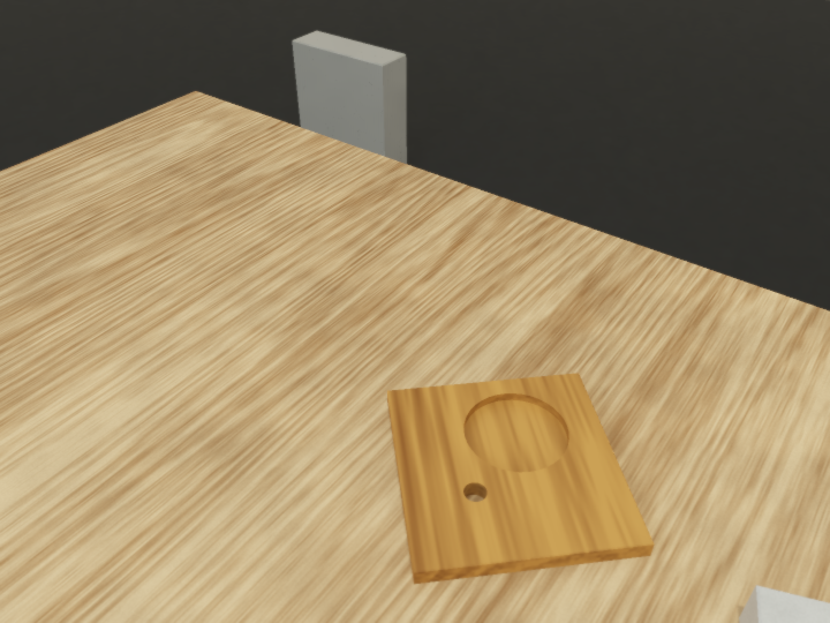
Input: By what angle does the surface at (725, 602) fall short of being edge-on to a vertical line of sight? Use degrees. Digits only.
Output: 90
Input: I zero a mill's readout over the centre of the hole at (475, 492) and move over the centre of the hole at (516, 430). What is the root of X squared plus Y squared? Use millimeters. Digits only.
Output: 40
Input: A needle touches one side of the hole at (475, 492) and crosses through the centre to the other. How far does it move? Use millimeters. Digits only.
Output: 10
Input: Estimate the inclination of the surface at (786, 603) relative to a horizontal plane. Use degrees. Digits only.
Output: 0
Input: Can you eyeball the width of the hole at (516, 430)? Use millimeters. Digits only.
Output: 47
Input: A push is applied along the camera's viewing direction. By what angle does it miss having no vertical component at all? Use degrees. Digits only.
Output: 39
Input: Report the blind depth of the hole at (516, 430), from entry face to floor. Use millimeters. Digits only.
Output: 4
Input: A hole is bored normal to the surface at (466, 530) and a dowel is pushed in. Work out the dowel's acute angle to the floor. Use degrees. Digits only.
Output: 90
